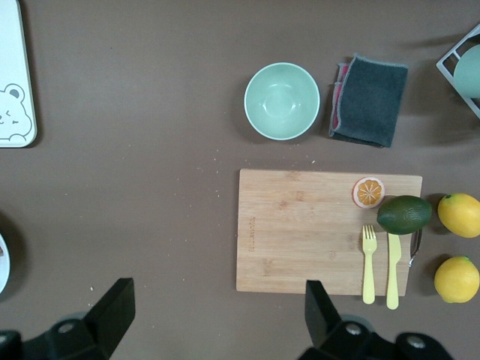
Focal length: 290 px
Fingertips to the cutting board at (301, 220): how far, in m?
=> About 0.390 m.
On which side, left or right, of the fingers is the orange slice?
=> Right.
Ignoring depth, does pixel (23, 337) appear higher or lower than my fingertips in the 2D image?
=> Lower.
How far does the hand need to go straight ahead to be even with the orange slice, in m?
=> About 0.353 m.
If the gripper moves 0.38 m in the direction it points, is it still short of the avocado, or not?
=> No.
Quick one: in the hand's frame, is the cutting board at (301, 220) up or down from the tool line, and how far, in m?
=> Down: 0.056 m.
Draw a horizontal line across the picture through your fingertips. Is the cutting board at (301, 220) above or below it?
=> Above.
